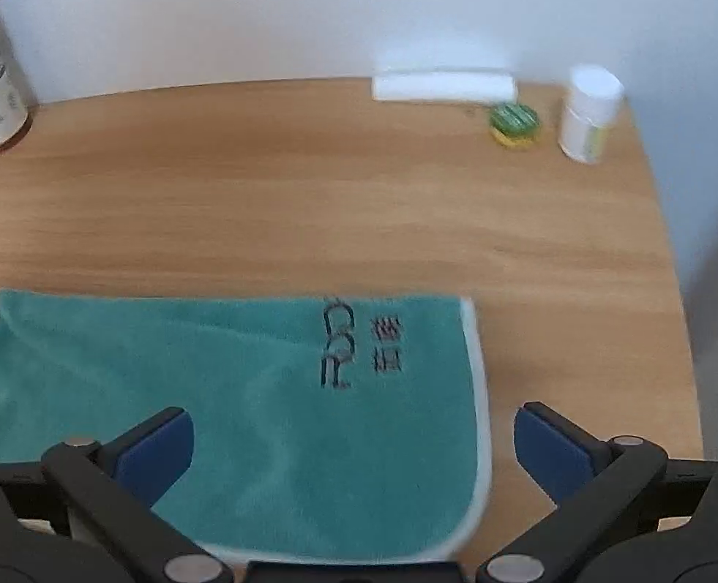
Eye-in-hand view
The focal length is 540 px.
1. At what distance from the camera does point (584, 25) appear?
39.1 centimeters
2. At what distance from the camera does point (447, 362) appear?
30.6 centimeters
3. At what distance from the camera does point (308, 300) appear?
34.1 centimeters
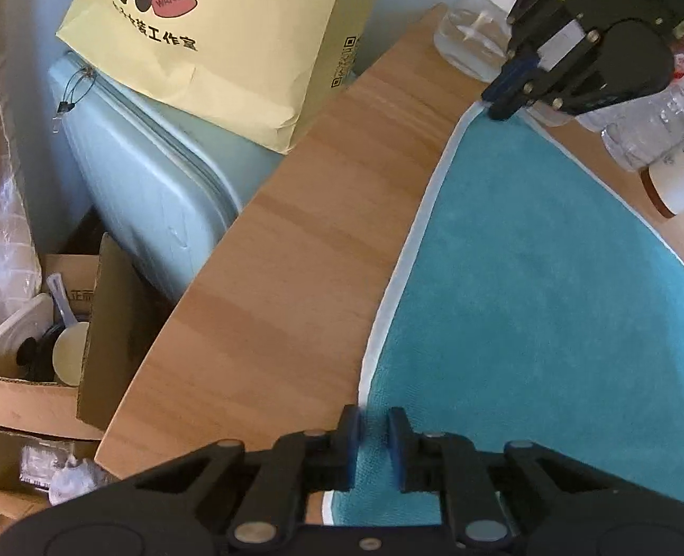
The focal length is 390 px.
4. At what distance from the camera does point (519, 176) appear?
26.4 centimeters
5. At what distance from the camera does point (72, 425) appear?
43.7 centimeters
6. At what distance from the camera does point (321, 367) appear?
17.7 centimeters
